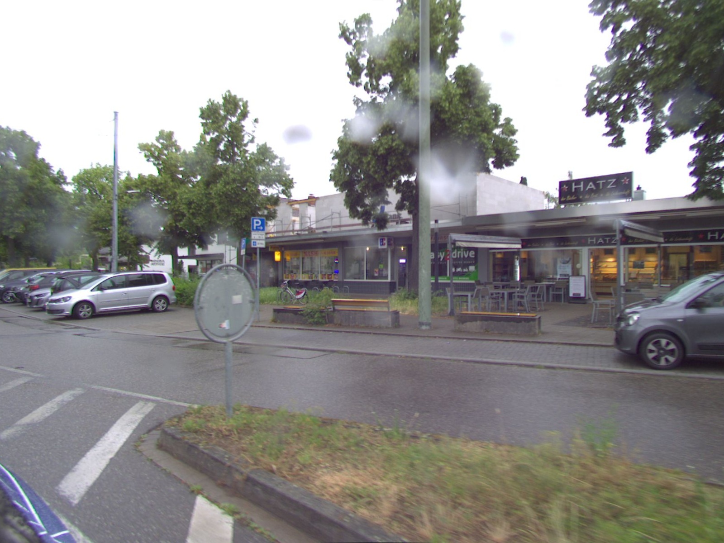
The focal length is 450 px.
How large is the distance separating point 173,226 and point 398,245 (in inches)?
580

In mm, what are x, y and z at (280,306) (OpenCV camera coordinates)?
(-3690, 1523, 20676)

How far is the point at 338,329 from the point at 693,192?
37.5ft

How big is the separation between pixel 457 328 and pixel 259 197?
15.8m

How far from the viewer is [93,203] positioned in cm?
4359

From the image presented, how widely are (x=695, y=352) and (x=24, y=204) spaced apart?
4575 cm

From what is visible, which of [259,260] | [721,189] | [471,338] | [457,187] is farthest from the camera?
[259,260]

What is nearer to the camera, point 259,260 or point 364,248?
point 364,248

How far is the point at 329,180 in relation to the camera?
58.9 ft

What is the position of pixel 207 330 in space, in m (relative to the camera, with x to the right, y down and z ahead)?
(-4.37, 1.63, 13.07)

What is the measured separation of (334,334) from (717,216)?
572 inches

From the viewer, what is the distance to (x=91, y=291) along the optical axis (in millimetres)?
16788

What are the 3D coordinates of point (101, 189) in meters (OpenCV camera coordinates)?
(-24.51, -7.52, 43.61)

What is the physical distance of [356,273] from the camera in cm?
2876

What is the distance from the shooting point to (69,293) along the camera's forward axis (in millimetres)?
16658

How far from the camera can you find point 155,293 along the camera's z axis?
18.4 meters

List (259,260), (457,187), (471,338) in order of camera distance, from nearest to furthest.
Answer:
(471,338)
(457,187)
(259,260)

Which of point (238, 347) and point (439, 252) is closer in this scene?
point (238, 347)

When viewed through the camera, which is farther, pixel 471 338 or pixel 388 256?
pixel 388 256

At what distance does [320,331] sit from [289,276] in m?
21.7

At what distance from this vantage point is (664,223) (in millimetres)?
16887

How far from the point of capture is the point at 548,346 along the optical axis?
9063 millimetres

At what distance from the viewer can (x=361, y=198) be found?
1946 cm
